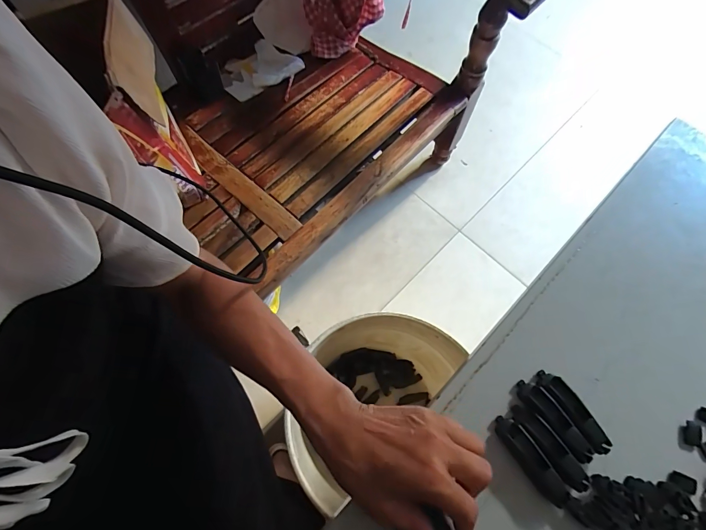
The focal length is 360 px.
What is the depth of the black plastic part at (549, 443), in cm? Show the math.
Endpoints: (515, 404), (586, 491)
Physical size ≈ 9.4 cm
Size in pixels = √((586 - 515)² + (491 - 404)²) = 112 px
Depth = focal length × physical size / size in pixels = 360 × 9.4 / 112 = 30.2 cm
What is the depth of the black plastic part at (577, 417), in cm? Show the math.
Endpoints: (539, 370), (609, 451)
Physical size ≈ 9.3 cm
Size in pixels = √((609 - 539)² + (451 - 370)²) = 107 px
Depth = focal length × physical size / size in pixels = 360 × 9.3 / 107 = 31.3 cm
